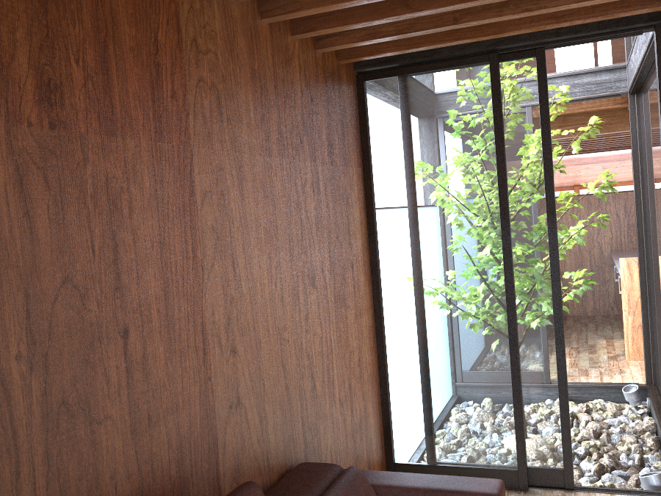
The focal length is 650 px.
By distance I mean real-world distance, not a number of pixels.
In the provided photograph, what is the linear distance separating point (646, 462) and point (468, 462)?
129cm

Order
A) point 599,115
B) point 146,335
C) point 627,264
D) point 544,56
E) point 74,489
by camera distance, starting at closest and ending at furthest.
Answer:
point 74,489, point 146,335, point 544,56, point 627,264, point 599,115

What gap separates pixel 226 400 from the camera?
2.15m

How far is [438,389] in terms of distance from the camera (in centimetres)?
354

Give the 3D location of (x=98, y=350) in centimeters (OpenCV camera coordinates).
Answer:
(-57, 25, 161)

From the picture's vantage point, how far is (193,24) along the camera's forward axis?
2.09 metres

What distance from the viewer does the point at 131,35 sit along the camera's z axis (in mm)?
1795

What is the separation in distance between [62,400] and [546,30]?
2.76m

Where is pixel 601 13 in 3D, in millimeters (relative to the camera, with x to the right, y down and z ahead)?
(1202, -1038, 2852)

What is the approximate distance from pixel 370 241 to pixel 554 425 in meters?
1.37

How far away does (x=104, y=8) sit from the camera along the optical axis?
1.70 m

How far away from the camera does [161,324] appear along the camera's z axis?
1.85m

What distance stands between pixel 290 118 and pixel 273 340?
934 mm

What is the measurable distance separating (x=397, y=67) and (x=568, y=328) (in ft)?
16.6

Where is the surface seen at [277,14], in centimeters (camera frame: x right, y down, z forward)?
(-21, -90, 251)

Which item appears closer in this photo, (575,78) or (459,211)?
(459,211)

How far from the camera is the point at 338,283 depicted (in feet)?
10.3

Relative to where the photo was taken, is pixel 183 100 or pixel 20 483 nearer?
pixel 20 483

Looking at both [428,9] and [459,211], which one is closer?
[428,9]

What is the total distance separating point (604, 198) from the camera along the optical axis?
3687 mm

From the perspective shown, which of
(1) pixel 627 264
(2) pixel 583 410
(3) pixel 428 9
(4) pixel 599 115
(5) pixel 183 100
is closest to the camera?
(5) pixel 183 100

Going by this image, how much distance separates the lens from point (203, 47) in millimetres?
2138

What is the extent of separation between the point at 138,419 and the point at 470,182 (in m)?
2.22
